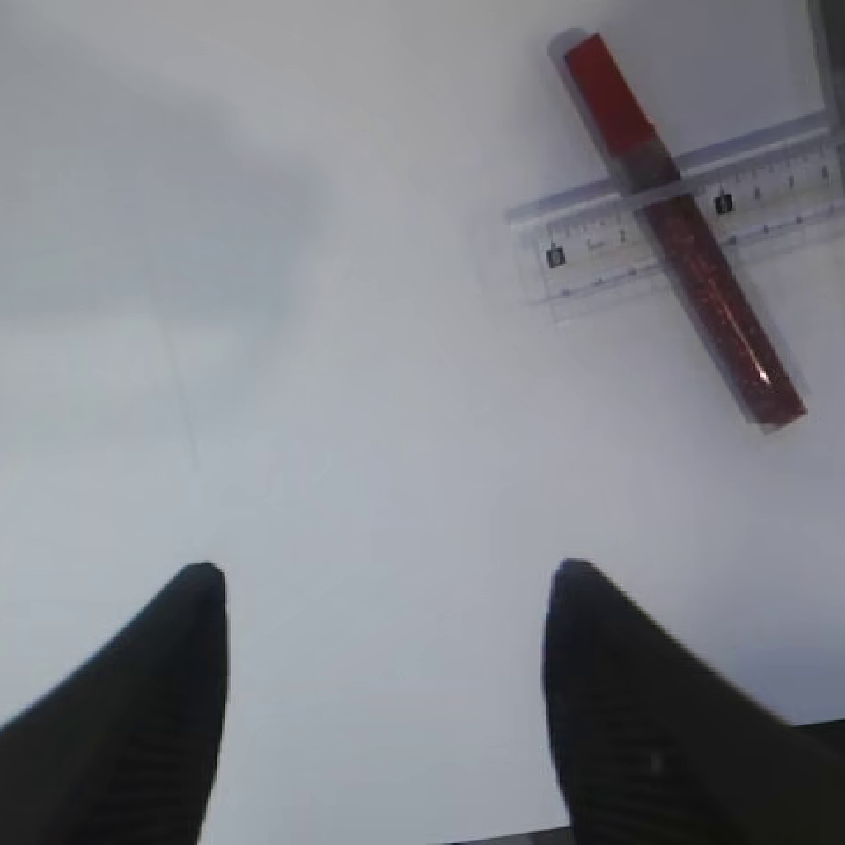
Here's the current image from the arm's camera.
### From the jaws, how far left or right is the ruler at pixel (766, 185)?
right: 11.1 cm

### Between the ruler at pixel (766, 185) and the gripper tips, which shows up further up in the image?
the ruler at pixel (766, 185)

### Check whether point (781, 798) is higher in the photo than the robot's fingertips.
no

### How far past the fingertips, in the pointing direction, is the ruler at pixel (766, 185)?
15.7 cm

